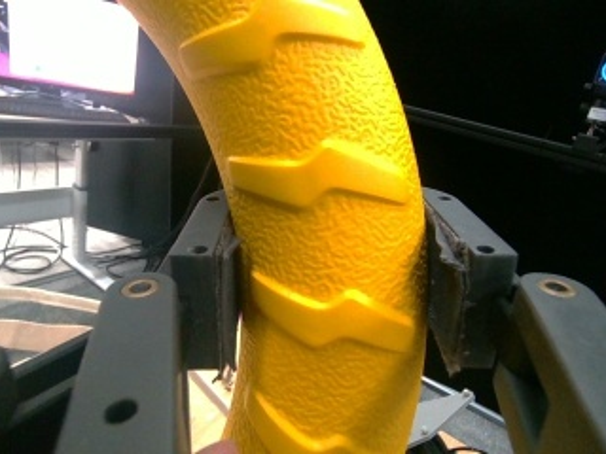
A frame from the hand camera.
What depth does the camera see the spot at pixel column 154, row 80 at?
68.1in

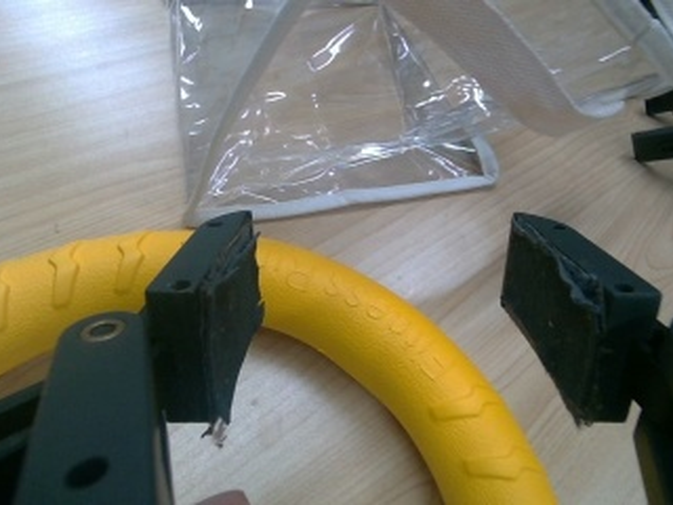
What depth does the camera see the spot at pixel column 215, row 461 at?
7.5in

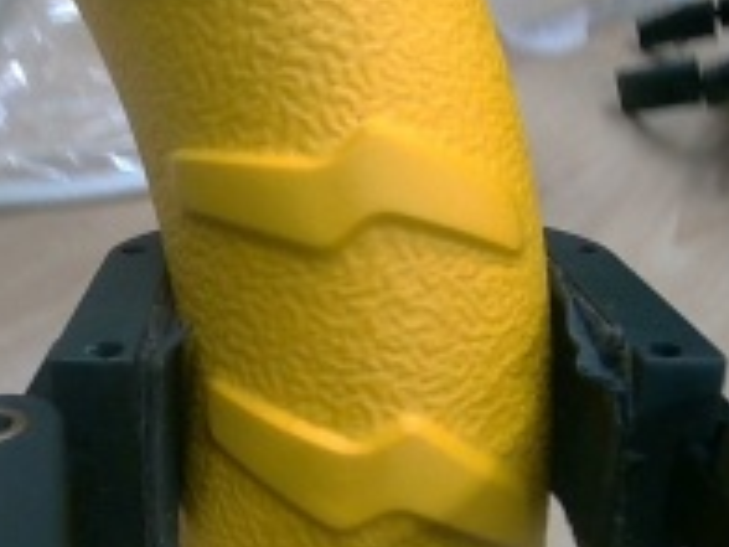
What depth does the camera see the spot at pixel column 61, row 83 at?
12.8in

